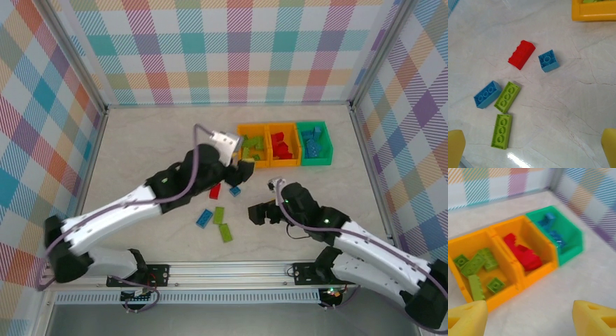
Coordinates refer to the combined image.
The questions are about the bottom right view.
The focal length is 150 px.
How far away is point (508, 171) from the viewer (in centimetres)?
54.5

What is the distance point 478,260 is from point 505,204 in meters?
0.290

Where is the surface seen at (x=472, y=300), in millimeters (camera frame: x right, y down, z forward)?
(-114, 93, 276)

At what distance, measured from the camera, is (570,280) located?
43.2cm

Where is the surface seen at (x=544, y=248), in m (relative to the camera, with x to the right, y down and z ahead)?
(0.035, -0.010, 0.413)

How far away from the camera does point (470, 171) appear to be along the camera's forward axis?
1.510 feet

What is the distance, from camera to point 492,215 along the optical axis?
52.1 centimetres

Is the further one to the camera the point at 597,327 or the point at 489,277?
the point at 489,277

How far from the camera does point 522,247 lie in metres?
0.432

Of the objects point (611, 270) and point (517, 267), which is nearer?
point (517, 267)

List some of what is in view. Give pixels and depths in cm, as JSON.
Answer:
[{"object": "table", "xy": [598, 278], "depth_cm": 46.0}]

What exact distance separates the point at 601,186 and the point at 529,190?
0.991 feet

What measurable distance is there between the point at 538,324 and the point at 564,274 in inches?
6.45

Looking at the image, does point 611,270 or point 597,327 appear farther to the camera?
point 611,270

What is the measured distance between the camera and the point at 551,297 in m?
0.388

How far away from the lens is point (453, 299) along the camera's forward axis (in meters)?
0.330

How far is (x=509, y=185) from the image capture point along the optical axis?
0.594m

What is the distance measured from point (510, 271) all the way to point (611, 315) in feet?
0.947
